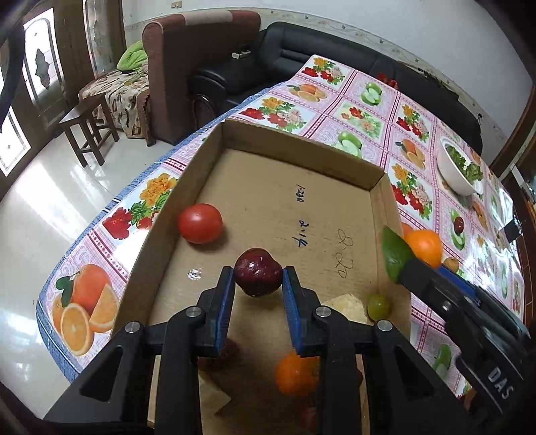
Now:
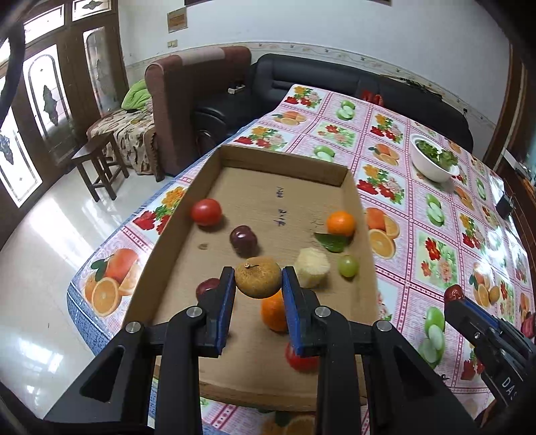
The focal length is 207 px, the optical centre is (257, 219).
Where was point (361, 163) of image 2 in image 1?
[390, 161]
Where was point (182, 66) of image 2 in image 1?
[184, 26]
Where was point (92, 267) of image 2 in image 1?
[57, 286]
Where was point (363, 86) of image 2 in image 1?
[378, 68]
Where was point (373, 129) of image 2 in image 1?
[399, 120]
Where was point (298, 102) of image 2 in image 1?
[318, 75]
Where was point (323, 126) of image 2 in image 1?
[346, 108]
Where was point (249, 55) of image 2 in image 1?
[258, 21]
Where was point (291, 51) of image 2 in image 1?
[305, 22]
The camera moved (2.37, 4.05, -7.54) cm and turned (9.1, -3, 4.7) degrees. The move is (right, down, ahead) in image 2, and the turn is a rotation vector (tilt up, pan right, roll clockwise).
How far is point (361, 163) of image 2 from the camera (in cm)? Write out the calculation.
In image 1: (390, 161)
Lens distortion: too large to triangulate
Depth by eye ≈ 35.9 cm
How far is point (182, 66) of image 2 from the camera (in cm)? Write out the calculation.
In image 1: (184, 26)
Lens distortion: too large to triangulate
Depth by eye ≈ 94.5 cm
